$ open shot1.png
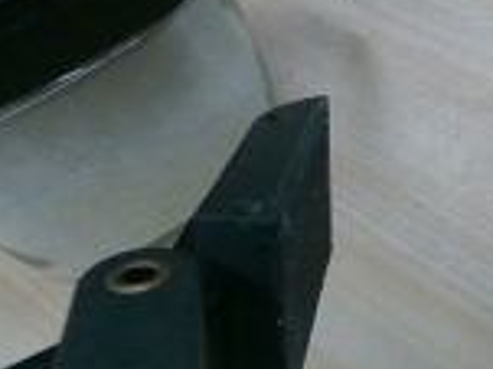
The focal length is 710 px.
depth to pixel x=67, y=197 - 16 cm
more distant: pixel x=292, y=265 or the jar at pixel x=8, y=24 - The jar at pixel x=8, y=24
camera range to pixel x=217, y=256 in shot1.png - 8 cm
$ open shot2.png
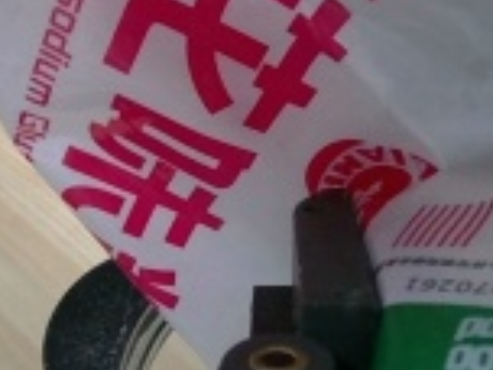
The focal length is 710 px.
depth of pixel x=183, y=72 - 9 cm
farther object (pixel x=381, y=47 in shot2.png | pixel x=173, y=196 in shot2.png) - Pixel x=173, y=196 in shot2.png
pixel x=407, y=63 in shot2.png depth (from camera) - 8 cm
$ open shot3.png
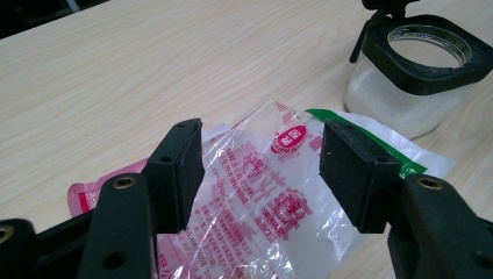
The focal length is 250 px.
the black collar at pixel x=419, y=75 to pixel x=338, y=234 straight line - 12 cm
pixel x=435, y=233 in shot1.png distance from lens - 17 cm
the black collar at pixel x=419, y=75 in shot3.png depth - 17 cm
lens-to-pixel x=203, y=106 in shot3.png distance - 28 cm
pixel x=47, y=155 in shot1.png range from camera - 14 cm
